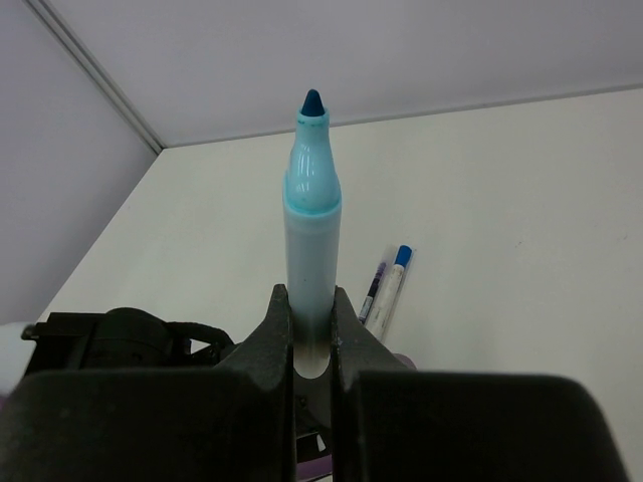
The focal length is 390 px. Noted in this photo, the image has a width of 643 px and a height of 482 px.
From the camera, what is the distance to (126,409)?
0.033m

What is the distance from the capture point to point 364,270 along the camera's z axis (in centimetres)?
53.1

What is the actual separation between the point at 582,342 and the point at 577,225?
0.150m

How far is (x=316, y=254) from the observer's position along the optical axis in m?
0.097

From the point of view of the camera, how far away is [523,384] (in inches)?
1.33

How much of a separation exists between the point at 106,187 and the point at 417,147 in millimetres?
717

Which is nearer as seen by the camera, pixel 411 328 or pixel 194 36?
pixel 411 328

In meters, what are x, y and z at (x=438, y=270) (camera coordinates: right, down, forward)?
(0.148, 0.036, 0.490)

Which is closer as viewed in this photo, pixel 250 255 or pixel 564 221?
pixel 564 221

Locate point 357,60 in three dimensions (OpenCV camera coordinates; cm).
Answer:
(6.5, -31.6, 68.1)

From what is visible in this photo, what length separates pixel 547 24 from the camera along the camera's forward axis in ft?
1.816

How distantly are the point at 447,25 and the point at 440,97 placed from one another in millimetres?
125

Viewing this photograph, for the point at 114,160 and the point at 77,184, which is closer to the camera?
the point at 77,184

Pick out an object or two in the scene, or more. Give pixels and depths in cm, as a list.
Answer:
- marker pen (312, 235): 9.2 cm
- blue-and-white pen (390, 285): 48.6 cm

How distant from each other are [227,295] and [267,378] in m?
0.543

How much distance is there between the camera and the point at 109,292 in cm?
70.8

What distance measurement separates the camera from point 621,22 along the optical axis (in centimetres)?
52.8

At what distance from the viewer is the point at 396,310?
1.566ft
